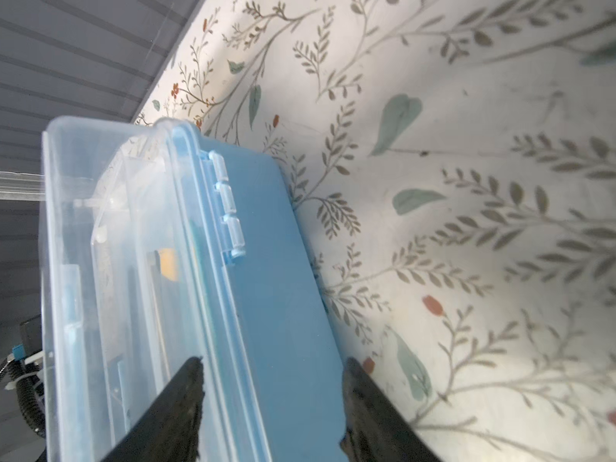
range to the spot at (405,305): 0.141 m.
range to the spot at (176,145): 0.122 m.
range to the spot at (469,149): 0.123 m.
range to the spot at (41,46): 0.277 m.
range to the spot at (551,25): 0.108 m.
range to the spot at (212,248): 0.113 m.
